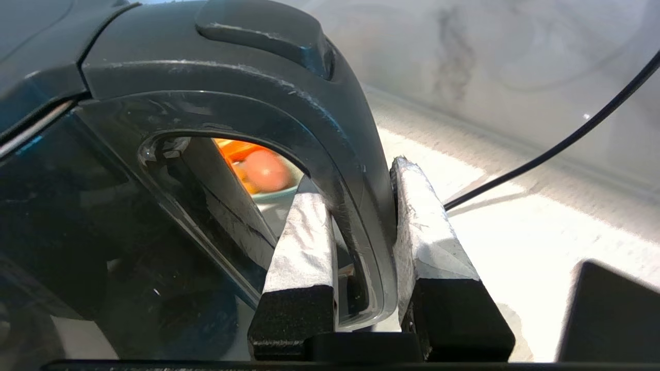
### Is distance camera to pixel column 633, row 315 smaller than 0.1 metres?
No.

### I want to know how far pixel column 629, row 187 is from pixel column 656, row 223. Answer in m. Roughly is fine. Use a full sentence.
The segment joining pixel column 629, row 187 and pixel column 656, row 223 has a length of 0.05 metres.

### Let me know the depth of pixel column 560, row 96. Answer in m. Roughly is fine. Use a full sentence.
The estimated depth of pixel column 560, row 96 from the camera is 0.30 metres.

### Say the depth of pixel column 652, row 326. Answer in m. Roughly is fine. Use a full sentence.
In this image, the depth of pixel column 652, row 326 is roughly 0.31 metres.

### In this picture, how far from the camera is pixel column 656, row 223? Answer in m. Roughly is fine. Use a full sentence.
Looking through the camera, pixel column 656, row 223 is about 0.34 metres away.

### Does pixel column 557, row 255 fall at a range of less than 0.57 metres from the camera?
Yes.

